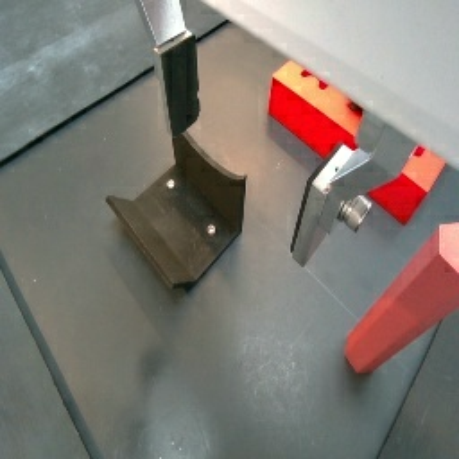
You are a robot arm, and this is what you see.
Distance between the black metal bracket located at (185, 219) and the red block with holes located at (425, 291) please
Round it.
Around 25 centimetres.

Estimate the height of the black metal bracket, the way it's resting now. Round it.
Its top is 6 centimetres up.

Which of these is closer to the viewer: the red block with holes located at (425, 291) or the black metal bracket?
The red block with holes is closest.

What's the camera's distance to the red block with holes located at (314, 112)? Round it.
Estimated at 38 centimetres.

